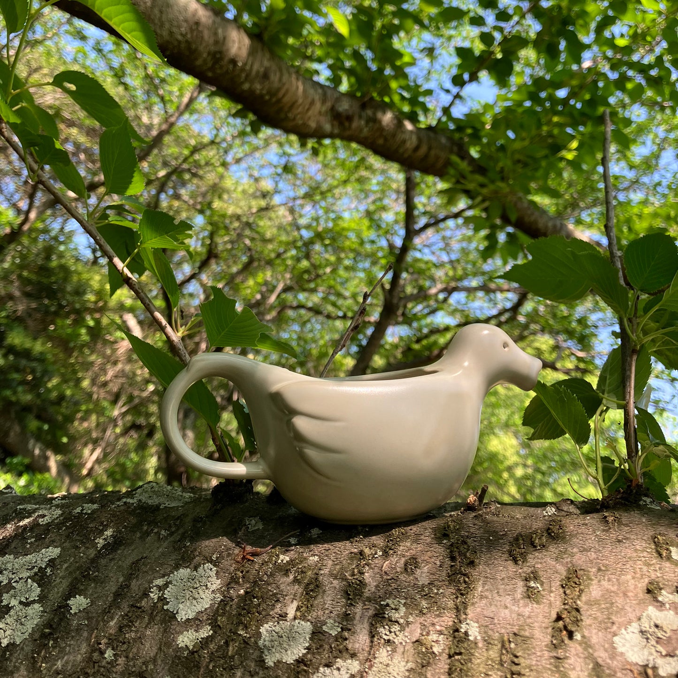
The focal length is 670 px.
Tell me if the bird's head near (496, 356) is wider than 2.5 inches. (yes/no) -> No
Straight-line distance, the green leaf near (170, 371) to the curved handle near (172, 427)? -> Roughly 1.3 inches
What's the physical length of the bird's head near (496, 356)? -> Roughly 2.0 inches
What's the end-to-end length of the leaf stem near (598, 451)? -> Roughly 1.9 inches
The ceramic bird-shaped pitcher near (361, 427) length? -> Roughly 7.1 inches
